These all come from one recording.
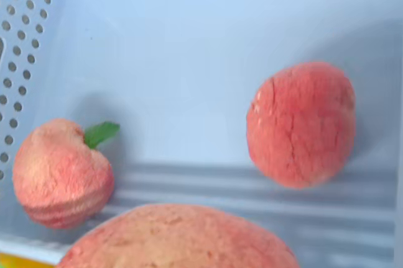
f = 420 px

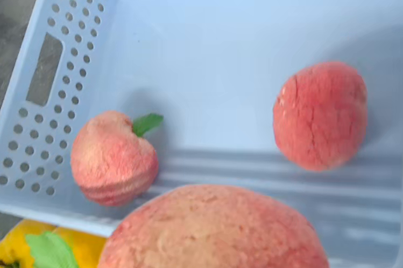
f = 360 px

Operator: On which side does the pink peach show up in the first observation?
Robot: Right
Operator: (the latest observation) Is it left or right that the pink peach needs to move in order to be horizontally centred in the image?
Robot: Left
